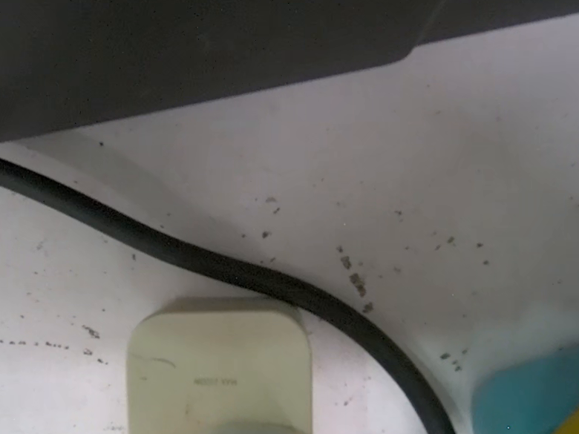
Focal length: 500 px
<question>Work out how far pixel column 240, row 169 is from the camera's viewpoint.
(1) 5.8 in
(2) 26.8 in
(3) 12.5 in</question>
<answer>(1) 5.8 in</answer>
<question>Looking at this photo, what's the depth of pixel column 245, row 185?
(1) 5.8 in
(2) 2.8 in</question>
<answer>(1) 5.8 in</answer>
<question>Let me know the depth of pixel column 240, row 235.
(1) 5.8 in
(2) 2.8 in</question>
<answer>(1) 5.8 in</answer>
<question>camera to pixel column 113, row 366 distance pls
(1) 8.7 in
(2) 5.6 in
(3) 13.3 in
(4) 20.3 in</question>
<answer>(2) 5.6 in</answer>
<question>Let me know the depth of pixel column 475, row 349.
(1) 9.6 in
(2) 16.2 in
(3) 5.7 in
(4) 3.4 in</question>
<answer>(3) 5.7 in</answer>
